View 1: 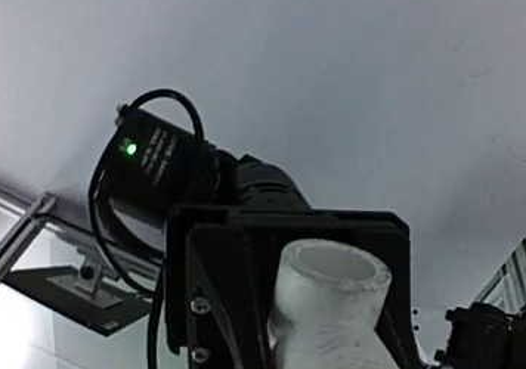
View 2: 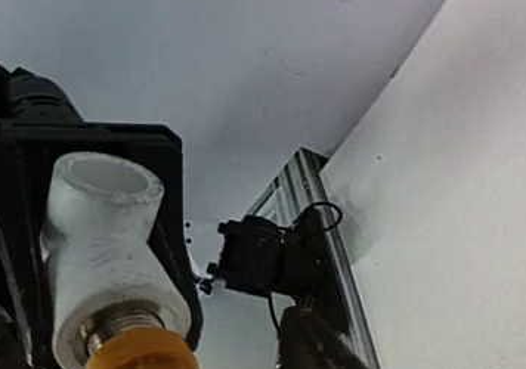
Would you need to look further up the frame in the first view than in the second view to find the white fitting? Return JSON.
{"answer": "no"}

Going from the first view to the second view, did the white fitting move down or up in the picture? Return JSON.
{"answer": "up"}

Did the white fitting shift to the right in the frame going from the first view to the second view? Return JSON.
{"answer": "no"}

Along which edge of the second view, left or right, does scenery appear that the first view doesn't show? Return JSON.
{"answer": "right"}

